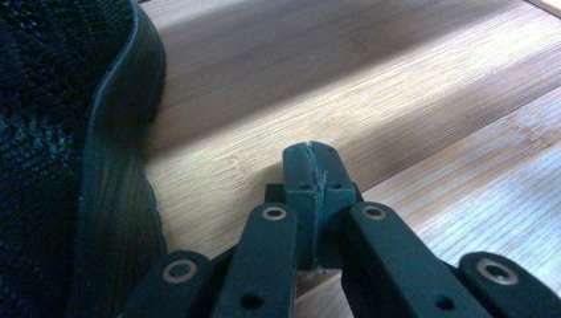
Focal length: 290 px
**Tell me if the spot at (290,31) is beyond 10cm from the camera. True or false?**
True

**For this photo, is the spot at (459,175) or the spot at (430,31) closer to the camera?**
The spot at (459,175)

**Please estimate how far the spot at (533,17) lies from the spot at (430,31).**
6.0cm

